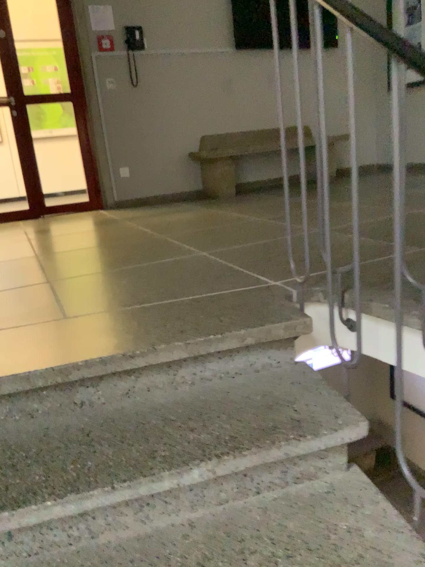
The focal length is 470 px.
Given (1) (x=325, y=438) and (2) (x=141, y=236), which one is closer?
(1) (x=325, y=438)

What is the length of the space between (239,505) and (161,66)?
4398 millimetres

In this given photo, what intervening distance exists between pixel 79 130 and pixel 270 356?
12.5ft

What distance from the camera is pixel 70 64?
4.38 metres

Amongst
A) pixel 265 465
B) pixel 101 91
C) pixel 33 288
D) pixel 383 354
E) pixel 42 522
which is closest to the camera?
pixel 42 522

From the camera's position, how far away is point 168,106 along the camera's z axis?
4766 millimetres

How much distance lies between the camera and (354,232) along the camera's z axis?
1.02 meters

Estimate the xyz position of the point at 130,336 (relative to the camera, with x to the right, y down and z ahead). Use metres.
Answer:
(-0.23, 0.17, 1.35)

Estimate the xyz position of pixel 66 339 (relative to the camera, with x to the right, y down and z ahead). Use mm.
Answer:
(-422, 179, 1378)

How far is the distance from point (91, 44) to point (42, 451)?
4225 millimetres

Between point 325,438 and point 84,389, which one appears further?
point 84,389

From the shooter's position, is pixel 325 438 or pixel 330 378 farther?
pixel 330 378

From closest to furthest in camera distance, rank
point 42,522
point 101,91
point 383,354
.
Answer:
1. point 42,522
2. point 383,354
3. point 101,91

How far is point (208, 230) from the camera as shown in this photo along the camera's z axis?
9.49ft

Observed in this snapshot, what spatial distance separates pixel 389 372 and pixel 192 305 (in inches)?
25.9

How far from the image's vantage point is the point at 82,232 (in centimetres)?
336

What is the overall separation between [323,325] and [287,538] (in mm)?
785

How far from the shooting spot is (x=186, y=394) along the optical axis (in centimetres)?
131

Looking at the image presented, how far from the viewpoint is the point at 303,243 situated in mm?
1601

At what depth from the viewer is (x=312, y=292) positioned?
165 centimetres

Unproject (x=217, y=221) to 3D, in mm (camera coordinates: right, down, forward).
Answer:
(37, -376, 3199)

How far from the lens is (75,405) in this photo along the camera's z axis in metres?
1.27

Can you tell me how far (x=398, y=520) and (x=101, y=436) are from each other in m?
0.71
